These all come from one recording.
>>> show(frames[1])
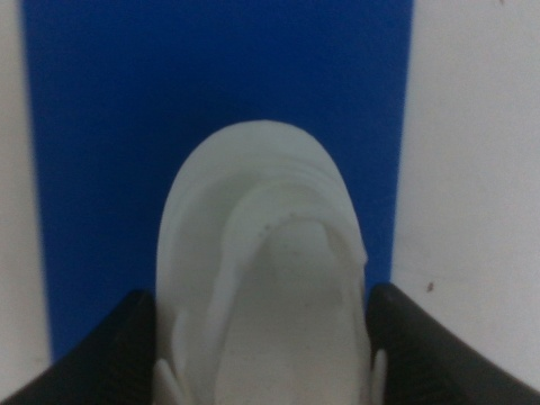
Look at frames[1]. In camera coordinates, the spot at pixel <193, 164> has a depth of 13cm.
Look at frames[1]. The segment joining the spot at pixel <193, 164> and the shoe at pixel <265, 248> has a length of 3cm.
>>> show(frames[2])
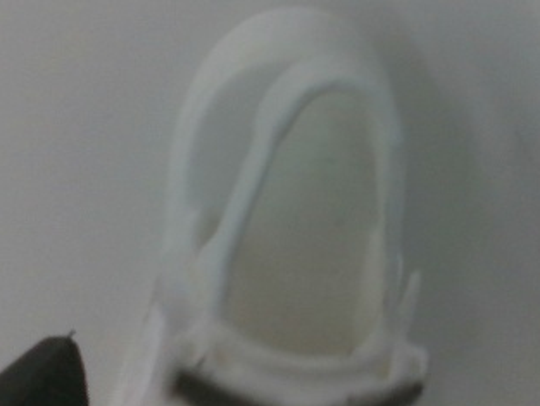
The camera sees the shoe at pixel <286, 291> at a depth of 17cm.
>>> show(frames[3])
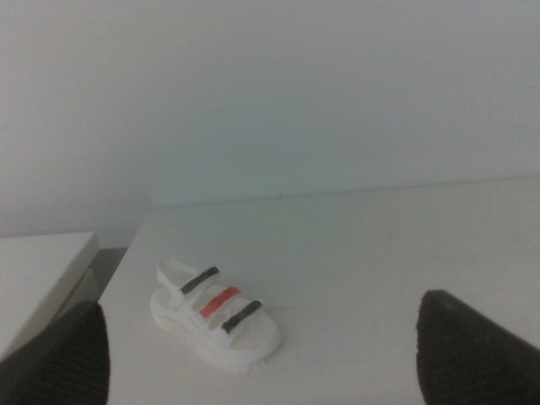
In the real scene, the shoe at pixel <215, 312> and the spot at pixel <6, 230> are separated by 46cm, point to point.
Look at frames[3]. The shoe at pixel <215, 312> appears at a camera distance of 38cm.
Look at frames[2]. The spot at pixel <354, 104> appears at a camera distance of 17cm.
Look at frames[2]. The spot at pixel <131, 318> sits 17cm from the camera.
